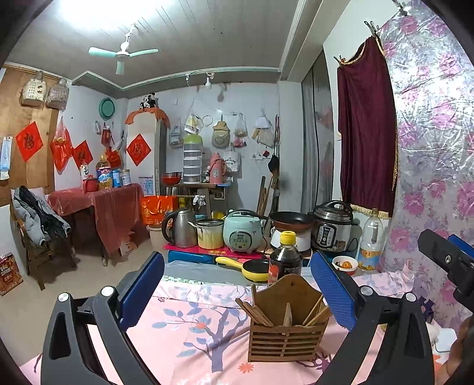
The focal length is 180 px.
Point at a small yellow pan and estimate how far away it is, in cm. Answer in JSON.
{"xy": [254, 269], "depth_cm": 69.3}
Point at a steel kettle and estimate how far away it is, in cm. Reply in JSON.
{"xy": [183, 235], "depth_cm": 101.0}
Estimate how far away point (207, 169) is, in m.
2.235
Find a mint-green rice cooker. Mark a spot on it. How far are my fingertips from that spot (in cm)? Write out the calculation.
Where the fingertips would meet: at (237, 249), depth ≈ 13.1 cm
Mint-green rice cooker: at (242, 225), depth ≈ 92.6 cm
Ahead = object depth - fingertip depth = 92.6 - 13.1 = 79.5 cm
Right of the fingertips ≈ 2.4 cm
Down from the fingertips ≈ 8.5 cm
Distance = sqrt(ahead^2 + right^2 + down^2) = sqrt(79.5^2 + 2.4^2 + 8.5^2) = 80.0 cm
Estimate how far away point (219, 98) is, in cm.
229.0
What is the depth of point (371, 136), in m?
0.728
